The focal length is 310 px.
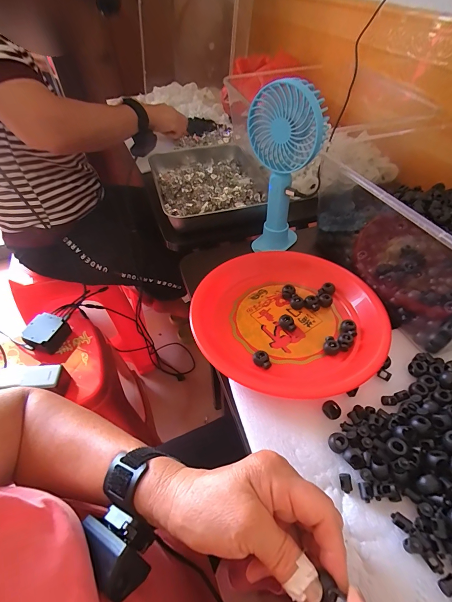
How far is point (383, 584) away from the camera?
0.228 metres

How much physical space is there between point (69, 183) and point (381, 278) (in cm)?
67.9

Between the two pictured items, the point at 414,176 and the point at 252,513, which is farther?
the point at 414,176

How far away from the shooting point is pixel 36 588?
185mm

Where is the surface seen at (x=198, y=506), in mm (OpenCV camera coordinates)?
(-19, 142, 213)

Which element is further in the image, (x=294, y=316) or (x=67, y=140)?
(x=67, y=140)

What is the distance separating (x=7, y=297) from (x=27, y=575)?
1688 mm

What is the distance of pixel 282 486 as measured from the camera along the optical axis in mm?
210

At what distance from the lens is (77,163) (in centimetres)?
71.4

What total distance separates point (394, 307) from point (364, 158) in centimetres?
37.6

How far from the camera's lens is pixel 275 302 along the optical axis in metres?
0.412

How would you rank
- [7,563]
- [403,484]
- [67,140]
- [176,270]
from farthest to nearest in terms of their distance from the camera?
1. [176,270]
2. [67,140]
3. [403,484]
4. [7,563]

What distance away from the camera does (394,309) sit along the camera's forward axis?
37.8cm

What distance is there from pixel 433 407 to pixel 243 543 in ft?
0.732

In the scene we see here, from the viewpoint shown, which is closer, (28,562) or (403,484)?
(28,562)

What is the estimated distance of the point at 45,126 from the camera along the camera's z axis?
51.3 cm

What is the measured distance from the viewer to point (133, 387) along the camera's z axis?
110.6 cm

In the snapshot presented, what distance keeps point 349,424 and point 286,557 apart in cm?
13.5

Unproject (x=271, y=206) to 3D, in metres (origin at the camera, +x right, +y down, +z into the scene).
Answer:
(0.069, -0.141, 0.461)

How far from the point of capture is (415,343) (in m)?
0.361

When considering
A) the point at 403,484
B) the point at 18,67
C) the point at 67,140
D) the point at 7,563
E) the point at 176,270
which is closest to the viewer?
the point at 7,563

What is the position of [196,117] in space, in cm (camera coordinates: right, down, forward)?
(-8.2, -50.2, 84.1)

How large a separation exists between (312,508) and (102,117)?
2.063 feet
